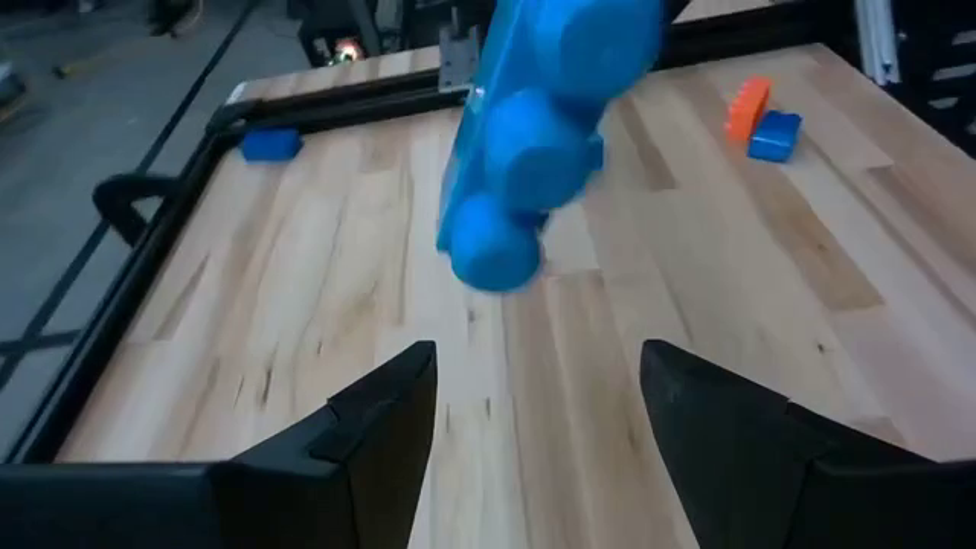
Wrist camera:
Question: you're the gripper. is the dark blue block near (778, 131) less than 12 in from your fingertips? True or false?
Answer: False

